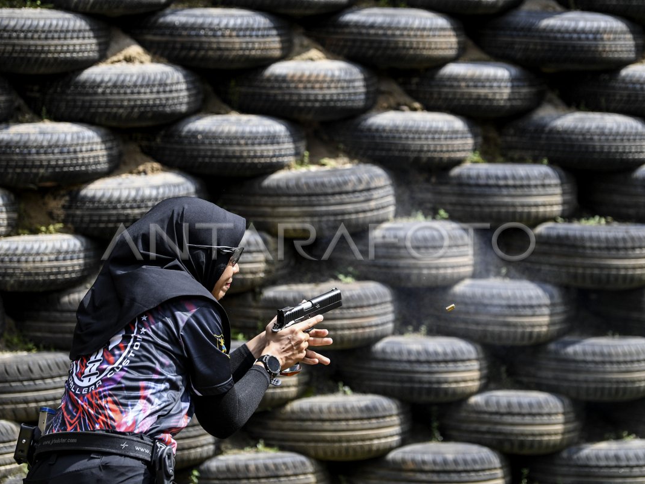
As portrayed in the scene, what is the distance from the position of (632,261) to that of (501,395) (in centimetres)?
92

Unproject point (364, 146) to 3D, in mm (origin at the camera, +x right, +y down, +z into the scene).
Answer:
(204, -468, 9868)

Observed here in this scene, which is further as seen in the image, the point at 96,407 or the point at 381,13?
the point at 381,13

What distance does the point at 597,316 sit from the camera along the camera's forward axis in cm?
1054

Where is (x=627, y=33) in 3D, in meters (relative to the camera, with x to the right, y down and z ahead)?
(1.53, -1.05, 10.16)

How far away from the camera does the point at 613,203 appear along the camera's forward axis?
10.4 metres

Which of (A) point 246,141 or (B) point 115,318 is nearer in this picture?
(B) point 115,318

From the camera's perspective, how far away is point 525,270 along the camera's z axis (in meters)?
10.2

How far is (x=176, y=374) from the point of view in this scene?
6.15 metres

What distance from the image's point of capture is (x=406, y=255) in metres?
9.69

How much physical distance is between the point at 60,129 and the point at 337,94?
1.44m

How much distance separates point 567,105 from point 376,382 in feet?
6.20

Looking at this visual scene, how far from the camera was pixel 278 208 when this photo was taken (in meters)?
9.43

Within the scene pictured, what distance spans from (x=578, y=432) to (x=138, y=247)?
15.3 feet

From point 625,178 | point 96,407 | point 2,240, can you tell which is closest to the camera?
point 96,407

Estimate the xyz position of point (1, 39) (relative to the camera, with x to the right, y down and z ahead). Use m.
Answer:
(-1.35, -0.85, 8.51)

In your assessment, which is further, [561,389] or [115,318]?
[561,389]

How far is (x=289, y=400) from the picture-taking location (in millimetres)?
9562

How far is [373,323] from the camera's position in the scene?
957cm

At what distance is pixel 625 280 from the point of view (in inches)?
394

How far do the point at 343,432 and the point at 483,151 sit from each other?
5.97 ft

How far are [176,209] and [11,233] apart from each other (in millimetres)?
2755

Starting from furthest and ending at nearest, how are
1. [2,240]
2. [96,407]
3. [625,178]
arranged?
[625,178] > [2,240] > [96,407]
